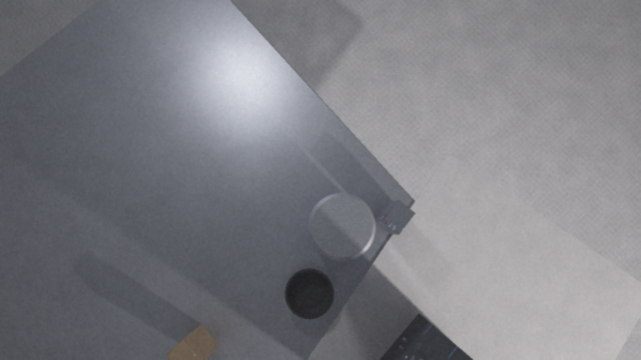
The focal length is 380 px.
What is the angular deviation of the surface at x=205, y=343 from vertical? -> 0 degrees
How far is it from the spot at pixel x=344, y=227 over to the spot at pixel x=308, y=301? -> 15 cm
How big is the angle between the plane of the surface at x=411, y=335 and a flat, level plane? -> 90 degrees
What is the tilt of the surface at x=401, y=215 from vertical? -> 90 degrees
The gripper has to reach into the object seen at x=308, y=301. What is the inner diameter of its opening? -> 6 cm
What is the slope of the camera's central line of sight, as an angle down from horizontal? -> 83 degrees
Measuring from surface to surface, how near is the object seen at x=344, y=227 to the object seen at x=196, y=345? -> 18 cm
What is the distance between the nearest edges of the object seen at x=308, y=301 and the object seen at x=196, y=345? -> 11 cm
